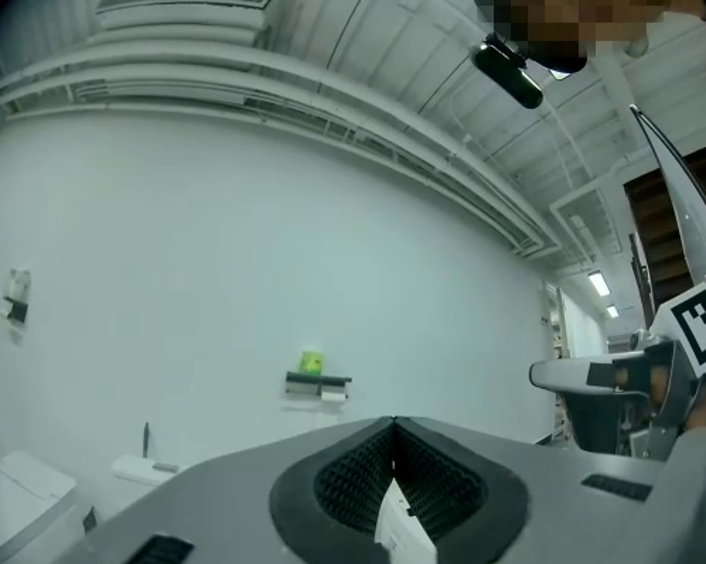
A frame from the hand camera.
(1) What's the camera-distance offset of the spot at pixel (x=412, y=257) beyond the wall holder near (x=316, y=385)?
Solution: 0.46 m
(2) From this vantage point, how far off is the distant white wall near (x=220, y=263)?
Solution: 0.97 m
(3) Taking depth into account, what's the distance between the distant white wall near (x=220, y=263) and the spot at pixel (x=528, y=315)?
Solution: 2.64 m
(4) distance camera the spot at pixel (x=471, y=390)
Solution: 1.23 m
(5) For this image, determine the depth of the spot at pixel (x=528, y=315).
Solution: 1.78 m
